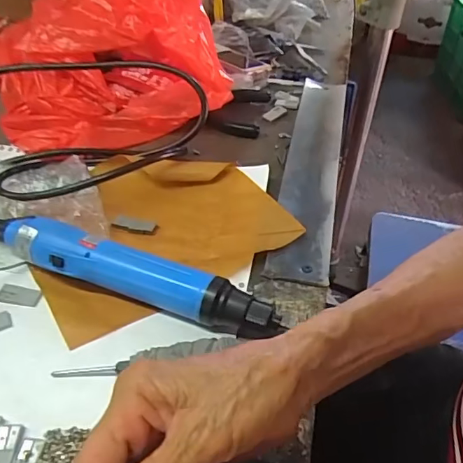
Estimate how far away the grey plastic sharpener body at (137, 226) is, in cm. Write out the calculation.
Opposite edges: (112, 220), (156, 229)
Real size ≈ 3.8 cm
Apparent size = sqrt((156 - 112)^2 + (229 - 220)^2) = 45 px
Focal length ≈ 480 px
Distance = focal length * real size / apparent size = 480 * 3.8 / 45 = 40.5 cm
